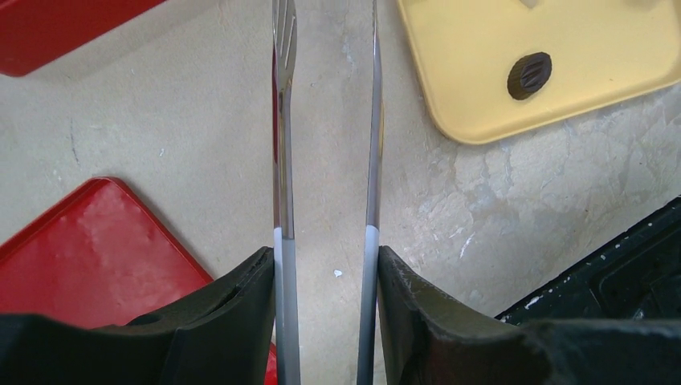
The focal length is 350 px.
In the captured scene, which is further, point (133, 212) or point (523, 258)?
point (523, 258)

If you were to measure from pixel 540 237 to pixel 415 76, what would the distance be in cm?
16.0

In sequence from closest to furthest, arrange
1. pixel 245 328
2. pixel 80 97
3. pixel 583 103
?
1. pixel 245 328
2. pixel 80 97
3. pixel 583 103

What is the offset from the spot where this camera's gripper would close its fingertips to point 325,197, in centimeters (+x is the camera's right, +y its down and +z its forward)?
(-0.7, -2.4, 10.7)

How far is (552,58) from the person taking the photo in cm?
26.4

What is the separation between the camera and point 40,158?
23.6 cm

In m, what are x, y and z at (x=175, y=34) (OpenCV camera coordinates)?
(-0.120, -0.114, 0.241)

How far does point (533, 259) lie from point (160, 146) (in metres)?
0.294

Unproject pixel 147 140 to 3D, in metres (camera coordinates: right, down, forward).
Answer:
(-0.140, -0.039, 0.242)

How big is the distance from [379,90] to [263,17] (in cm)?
9.8

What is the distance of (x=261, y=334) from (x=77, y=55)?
0.245m

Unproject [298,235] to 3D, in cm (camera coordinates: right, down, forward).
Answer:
(-3.5, 2.9, 25.4)

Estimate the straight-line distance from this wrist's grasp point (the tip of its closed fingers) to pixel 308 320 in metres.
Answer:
0.131

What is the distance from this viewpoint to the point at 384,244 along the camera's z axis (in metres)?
0.261

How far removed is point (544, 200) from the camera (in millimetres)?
270

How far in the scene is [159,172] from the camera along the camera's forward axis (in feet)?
0.799

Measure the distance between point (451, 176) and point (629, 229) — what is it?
0.156 metres

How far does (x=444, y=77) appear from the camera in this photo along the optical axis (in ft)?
0.844

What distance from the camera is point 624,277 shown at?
10.49 inches

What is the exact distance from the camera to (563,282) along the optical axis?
27.1 cm

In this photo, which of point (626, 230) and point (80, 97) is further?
point (626, 230)

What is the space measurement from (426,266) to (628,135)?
0.638ft

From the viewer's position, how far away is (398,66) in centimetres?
25.6

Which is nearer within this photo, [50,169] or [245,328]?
[245,328]

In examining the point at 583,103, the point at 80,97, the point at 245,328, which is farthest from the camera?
the point at 583,103

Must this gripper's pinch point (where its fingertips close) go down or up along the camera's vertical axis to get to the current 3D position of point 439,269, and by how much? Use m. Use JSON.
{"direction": "down", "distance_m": 0.031}

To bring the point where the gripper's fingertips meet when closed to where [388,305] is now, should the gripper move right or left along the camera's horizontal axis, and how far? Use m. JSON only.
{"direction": "right", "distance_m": 0.021}
